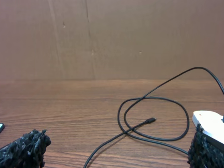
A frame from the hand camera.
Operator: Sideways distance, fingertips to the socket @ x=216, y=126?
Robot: 184 mm right
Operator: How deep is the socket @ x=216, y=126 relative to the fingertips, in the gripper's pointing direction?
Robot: 156 mm
